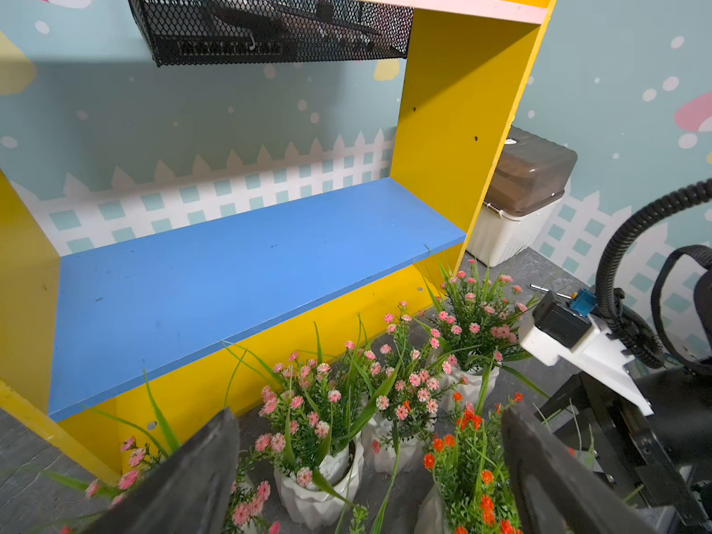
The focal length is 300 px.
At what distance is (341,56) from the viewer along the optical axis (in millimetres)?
424

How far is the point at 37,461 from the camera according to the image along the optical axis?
0.34 metres

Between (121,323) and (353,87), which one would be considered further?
(353,87)

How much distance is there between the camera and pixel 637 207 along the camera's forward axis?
53.6 cm

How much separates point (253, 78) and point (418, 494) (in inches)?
25.13

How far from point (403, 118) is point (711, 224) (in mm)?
532

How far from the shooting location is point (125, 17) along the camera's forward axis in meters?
0.41

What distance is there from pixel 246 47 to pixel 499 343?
1.408 ft

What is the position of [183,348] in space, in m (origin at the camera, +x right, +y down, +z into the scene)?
(-0.159, 0.070, 0.285)

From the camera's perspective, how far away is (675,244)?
0.51 meters

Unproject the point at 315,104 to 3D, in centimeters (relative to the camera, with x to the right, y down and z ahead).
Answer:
(-8.4, -31.9, 61.9)

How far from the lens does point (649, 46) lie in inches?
17.98

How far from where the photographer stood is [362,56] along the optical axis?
44.3cm

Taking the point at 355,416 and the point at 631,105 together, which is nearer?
the point at 355,416

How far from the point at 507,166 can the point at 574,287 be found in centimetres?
28.9

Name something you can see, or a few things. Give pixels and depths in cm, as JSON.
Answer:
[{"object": "pink-flowered plant", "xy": [306, 416], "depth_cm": 23.5}]

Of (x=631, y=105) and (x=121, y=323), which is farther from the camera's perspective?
(x=631, y=105)

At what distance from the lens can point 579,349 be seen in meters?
0.21
